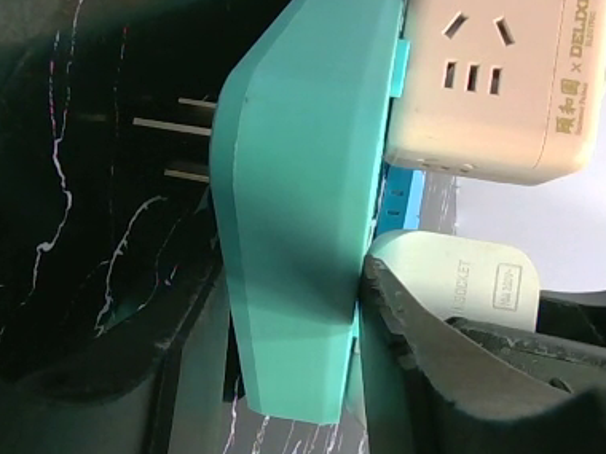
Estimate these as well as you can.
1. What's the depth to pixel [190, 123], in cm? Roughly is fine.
15 centimeters.
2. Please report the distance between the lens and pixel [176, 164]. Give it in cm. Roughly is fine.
15 centimeters.
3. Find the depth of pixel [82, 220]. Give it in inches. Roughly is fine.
5 inches.
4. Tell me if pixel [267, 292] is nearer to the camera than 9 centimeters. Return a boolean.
False
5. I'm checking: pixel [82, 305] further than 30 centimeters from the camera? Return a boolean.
False
